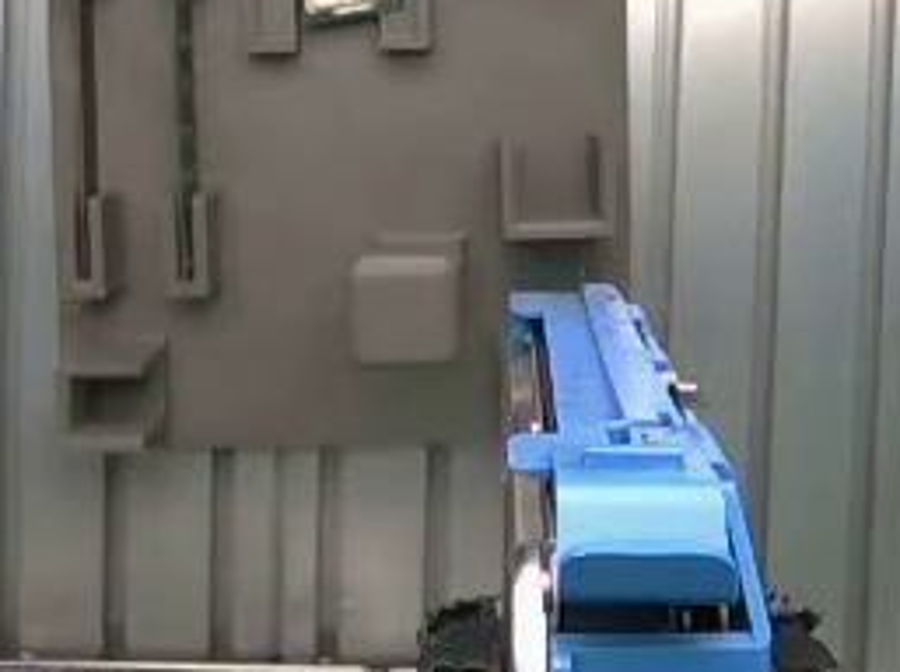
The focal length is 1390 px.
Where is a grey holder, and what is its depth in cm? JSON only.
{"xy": [344, 57], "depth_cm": 49.8}
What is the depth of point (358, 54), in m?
0.498
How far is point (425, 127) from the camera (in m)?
0.501
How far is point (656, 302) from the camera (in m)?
0.513
